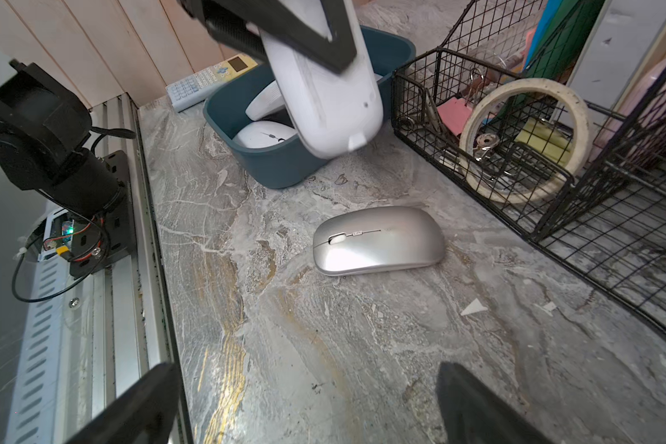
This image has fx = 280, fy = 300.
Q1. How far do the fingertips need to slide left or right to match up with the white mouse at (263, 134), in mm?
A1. Around 65 millimeters to the left.

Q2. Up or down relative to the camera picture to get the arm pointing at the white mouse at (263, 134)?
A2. Up, in the camera frame.

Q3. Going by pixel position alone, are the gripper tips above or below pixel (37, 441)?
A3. The gripper tips appear above pixel (37, 441) in the photo.

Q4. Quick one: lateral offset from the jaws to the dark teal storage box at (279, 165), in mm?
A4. Estimate: 35 millimeters to the left.

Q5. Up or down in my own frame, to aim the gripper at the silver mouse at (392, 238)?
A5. Move down.

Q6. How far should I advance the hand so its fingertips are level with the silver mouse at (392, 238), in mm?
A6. Close to 143 millimeters.

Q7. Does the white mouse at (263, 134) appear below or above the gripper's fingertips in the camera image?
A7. The white mouse at (263, 134) appears above the gripper's fingertips in the camera image.

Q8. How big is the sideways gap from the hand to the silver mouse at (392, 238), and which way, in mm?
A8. Maybe 66 millimeters to the right.

